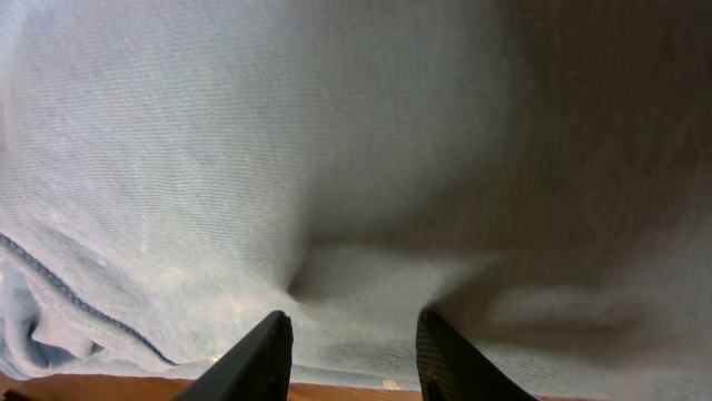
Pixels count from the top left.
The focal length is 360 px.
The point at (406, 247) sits 0.082 meters from the camera.
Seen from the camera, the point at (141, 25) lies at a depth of 0.072 meters.
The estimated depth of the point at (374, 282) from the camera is 0.091 meters.
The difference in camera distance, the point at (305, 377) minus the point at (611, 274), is 0.056 meters.
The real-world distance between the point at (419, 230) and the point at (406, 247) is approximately 0.006 meters.
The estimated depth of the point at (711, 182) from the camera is 0.062 meters.
